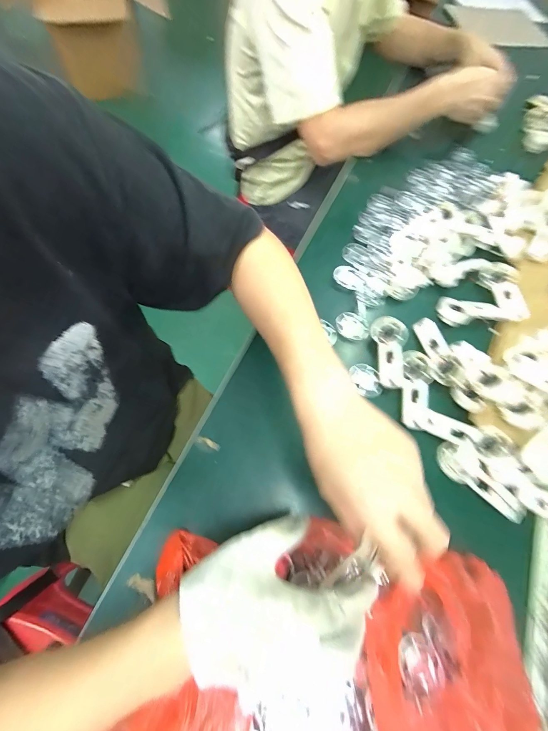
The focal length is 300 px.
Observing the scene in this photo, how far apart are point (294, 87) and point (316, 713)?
33.54 inches

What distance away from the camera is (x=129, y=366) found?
1.272 ft

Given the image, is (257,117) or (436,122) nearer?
(436,122)

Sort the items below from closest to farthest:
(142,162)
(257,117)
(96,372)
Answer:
(142,162) < (96,372) < (257,117)

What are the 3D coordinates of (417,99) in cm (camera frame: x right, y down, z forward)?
(26.7, -49.5, 56.8)

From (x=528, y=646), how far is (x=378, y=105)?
2.628 feet

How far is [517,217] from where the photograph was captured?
51.9 centimetres

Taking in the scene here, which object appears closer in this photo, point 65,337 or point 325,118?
point 65,337

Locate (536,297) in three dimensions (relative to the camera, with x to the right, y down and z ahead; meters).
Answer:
(0.405, -0.105, 0.478)

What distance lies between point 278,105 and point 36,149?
1.914 feet

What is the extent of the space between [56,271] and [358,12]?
0.84m

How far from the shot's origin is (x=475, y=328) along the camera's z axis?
1.462ft

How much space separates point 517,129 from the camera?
27.11 inches

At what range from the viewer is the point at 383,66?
0.77m

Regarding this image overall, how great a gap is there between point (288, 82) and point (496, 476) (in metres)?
0.71

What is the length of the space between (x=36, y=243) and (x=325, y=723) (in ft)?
1.41

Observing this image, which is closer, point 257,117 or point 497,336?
point 497,336

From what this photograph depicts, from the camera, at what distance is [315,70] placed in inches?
20.84

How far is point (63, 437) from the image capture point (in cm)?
33.7

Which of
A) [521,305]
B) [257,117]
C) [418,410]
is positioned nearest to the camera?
[418,410]

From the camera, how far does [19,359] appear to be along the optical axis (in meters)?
0.23

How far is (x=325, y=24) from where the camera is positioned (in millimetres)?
507

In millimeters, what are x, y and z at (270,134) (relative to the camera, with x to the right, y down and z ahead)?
(-9, -565, 736)
